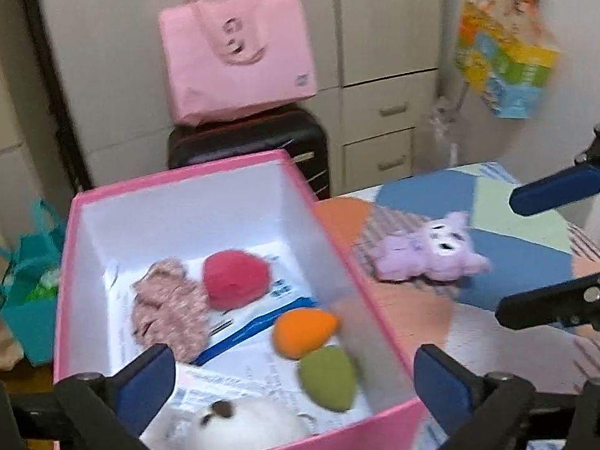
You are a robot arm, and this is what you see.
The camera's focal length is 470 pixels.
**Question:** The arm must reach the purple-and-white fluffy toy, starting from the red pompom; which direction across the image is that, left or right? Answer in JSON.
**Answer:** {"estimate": "right"}

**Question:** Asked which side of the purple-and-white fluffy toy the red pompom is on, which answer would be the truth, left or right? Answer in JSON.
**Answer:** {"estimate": "left"}

